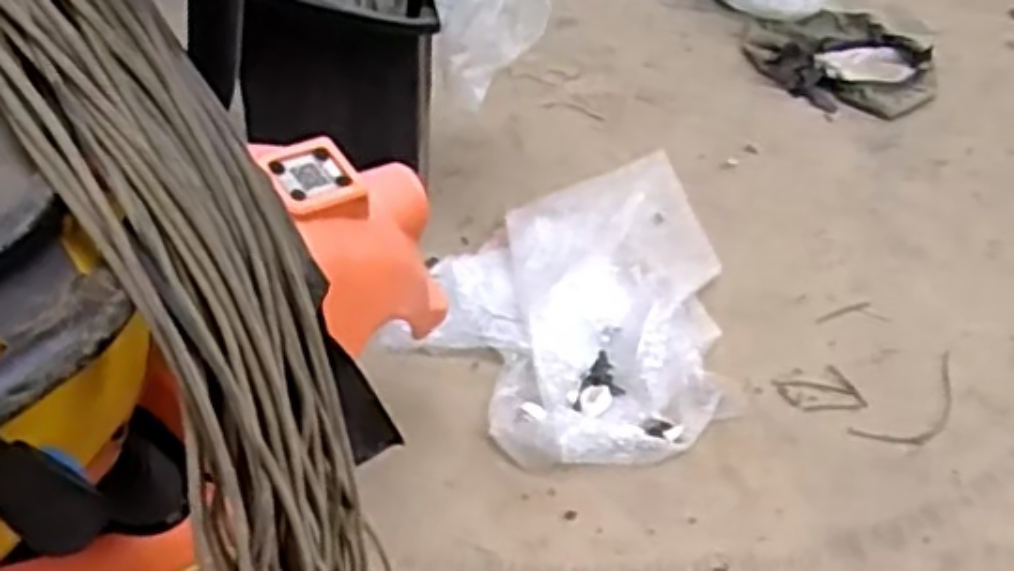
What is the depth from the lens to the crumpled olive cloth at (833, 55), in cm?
168.7
